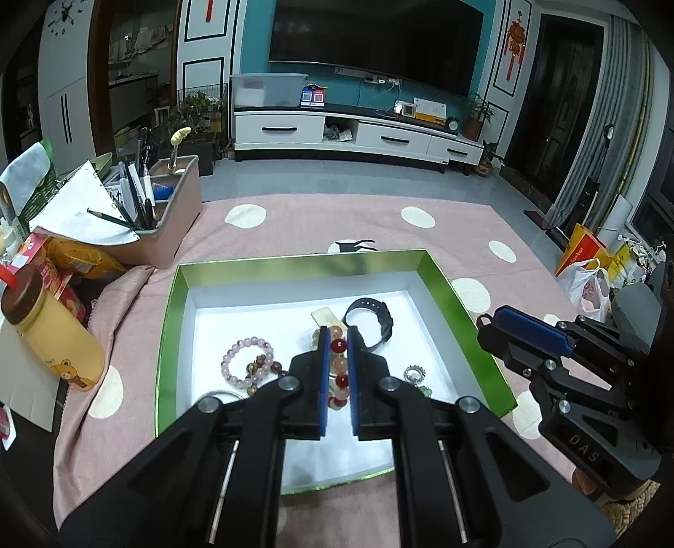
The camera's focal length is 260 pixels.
Which is farther from the spot the photo was taken from, the green-rimmed box at column 456, row 305 or point column 354, row 95?
point column 354, row 95
how far away is point column 424, row 65 from the camera in this shot
1.52 m
Depth reading at point column 178, row 129?
1.36 m
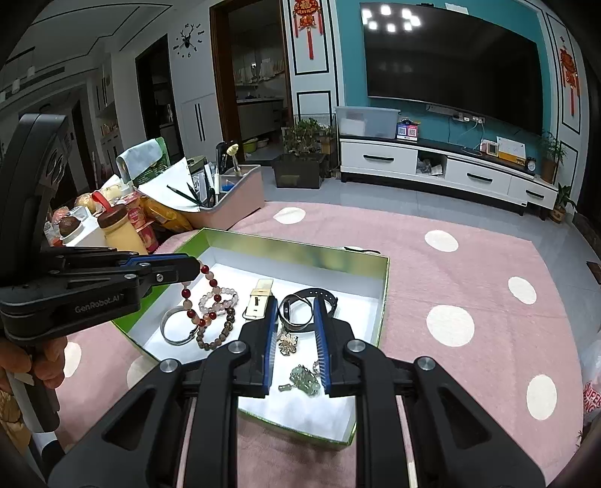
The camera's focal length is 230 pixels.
Which is farther from the spot the photo was taken from, point column 398, row 85 or point column 231, row 68?
point column 231, row 68
how far away is point column 139, row 142 from the camera in this shot
2.78 m
Depth reading at point column 306, row 128?
1.79 m
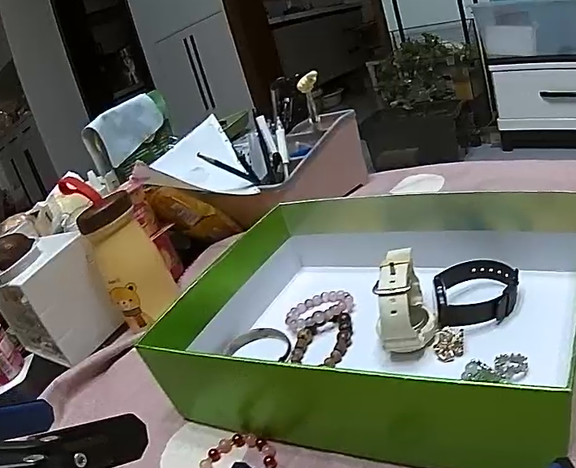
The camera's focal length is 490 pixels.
Which is farther from the spot the photo was taken from, point column 299, row 260 or point column 435, row 363?
point column 299, row 260
how far away is point column 105, row 373 from the camera in this shot
0.46 m
Depth reading at point column 152, row 129?
0.76 m
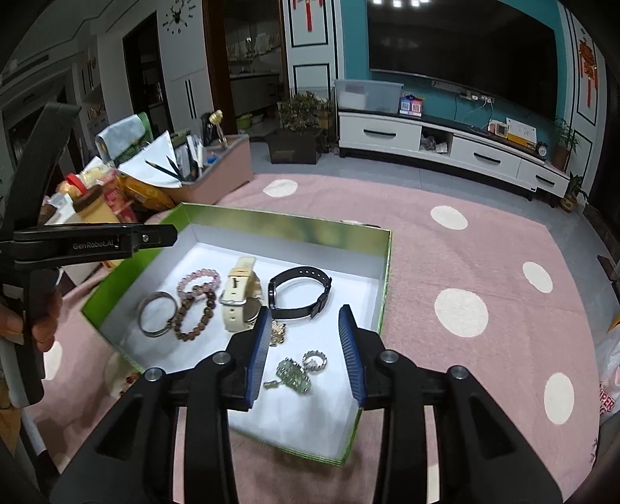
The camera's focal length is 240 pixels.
Which is farther from the spot the photo was taken from, the green brooch at column 293, row 378 or point column 291, row 285?
point column 291, row 285
how far away is the cream watch at column 238, row 295 from the camera in this shot
0.20 m
Depth reading at the small gold charm at column 278, row 333?
0.22 m
